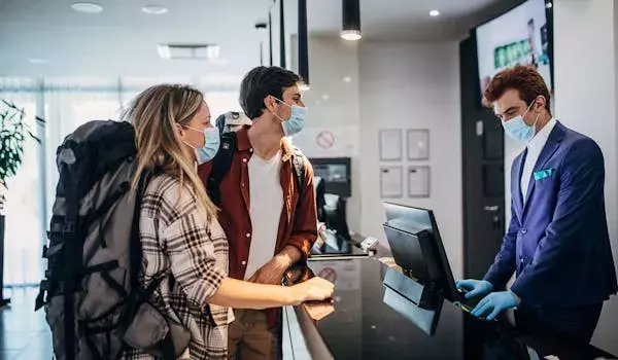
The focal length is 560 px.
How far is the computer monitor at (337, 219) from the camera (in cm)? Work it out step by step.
Opposite edges: (337, 194), (342, 237)
Physical span ≈ 28.7 cm
Span in pixels = √((342 − 337)² + (237 − 194)²) = 43 px
Depth = focal length × physical span ÷ span in pixels = 560 × 28.7 ÷ 43 = 373.8 cm
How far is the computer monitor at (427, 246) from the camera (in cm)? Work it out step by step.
Opposite edges: (385, 202), (460, 301)
Physical span ≈ 40.7 cm
Span in pixels = √((460 − 385)² + (301 − 202)²) = 124 px
Depth = focal length × physical span ÷ span in pixels = 560 × 40.7 ÷ 124 = 183.8 cm
